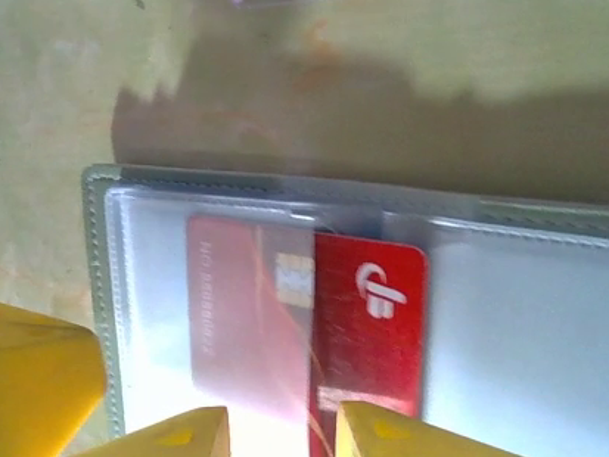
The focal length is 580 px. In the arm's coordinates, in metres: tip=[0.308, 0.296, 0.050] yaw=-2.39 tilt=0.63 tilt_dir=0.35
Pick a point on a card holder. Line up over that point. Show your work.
Card holder: pixel (578, 341)
Spot straight below the gripper: (355, 367)
Offset right in the picture ≈ 0.039 m
Offset up in the picture ≈ 0.013 m
Picture right, in the arm's axes = (cos(yaw), sin(yaw)) = (cos(-2.39), sin(-2.39)) = (-0.731, -0.683)
Picture up, in the arm's axes = (-sin(yaw), cos(yaw)) = (0.683, -0.731)
Move = offset right × picture right + offset up × picture up = 0.039 × (-0.731, -0.683) + 0.013 × (0.683, -0.731) = (-0.020, -0.036) m
New position = tip + move = (0.308, 0.296) + (-0.020, -0.036) = (0.288, 0.260) m
Length of the move = √((-0.020)² + (-0.036)²) = 0.041 m
Lined up already (within 0.02 m)? 0.041 ≥ 0.02, so no
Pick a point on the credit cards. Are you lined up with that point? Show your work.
Credit cards: pixel (370, 322)
Spot straight below the gripper: (355, 367)
Offset right in the picture ≈ 0.004 m
Offset up in the picture ≈ 0.010 m
Picture right, in the arm's axes = (cos(yaw), sin(yaw)) = (cos(-2.39), sin(-2.39)) = (-0.731, -0.683)
Picture up, in the arm's axes = (-sin(yaw), cos(yaw)) = (0.683, -0.731)
Move = offset right × picture right + offset up × picture up = 0.004 × (-0.731, -0.683) + 0.010 × (0.683, -0.731) = (0.004, -0.010) m
New position = tip + move = (0.308, 0.296) + (0.004, -0.010) = (0.312, 0.286) m
Length of the move = √(0.004² + (-0.010)²) = 0.011 m
Lined up (within 0.02 m)? 0.011 < 0.02, so yes
